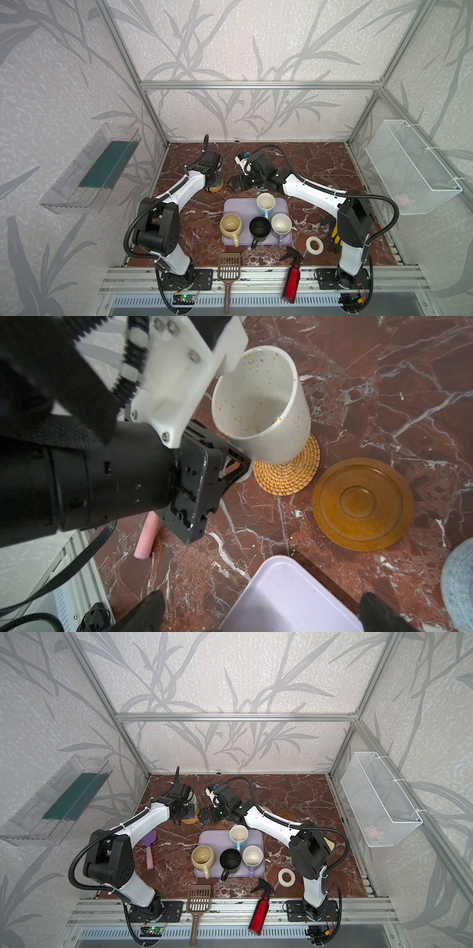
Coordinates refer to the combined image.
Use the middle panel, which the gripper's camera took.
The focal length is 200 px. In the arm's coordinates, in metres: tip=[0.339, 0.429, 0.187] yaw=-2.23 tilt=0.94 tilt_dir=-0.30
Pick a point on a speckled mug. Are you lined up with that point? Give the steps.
Speckled mug: at (258, 405)
Where the gripper would land if lowered straight down: (317, 584)
Error right in the image ≈ -0.036 m
Error up in the image ≈ 0.197 m
Image right, in the arm's axes = (cos(yaw), sin(yaw)) = (cos(-2.23), sin(-2.23)) = (-0.612, -0.790)
Image up, in the arm's axes = (-sin(yaw), cos(yaw)) = (0.790, -0.612)
Move = error right · image right + error up · image up = -0.036 · (-0.612, -0.790) + 0.197 · (0.790, -0.612) = (0.178, -0.092) m
New position = tip + move = (0.339, 0.429) + (0.178, -0.092) = (0.517, 0.337) m
Distance to move = √(0.178² + (-0.092)²) = 0.200 m
Lined up (within 0.02 m)? 0.200 ≥ 0.02, so no
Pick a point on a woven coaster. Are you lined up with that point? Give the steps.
Woven coaster: at (288, 474)
Where the gripper would land if lowered straight down: (317, 584)
Error right in the image ≈ -0.026 m
Error up in the image ≈ 0.138 m
Image right, in the arm's axes = (cos(yaw), sin(yaw)) = (cos(-2.23), sin(-2.23)) = (-0.612, -0.790)
Image up, in the arm's axes = (-sin(yaw), cos(yaw)) = (0.790, -0.612)
Move = error right · image right + error up · image up = -0.026 · (-0.612, -0.790) + 0.138 · (0.790, -0.612) = (0.125, -0.064) m
New position = tip + move = (0.339, 0.429) + (0.125, -0.064) = (0.464, 0.365) m
Distance to move = √(0.125² + (-0.064)²) = 0.140 m
Lined up (within 0.02 m)? 0.140 ≥ 0.02, so no
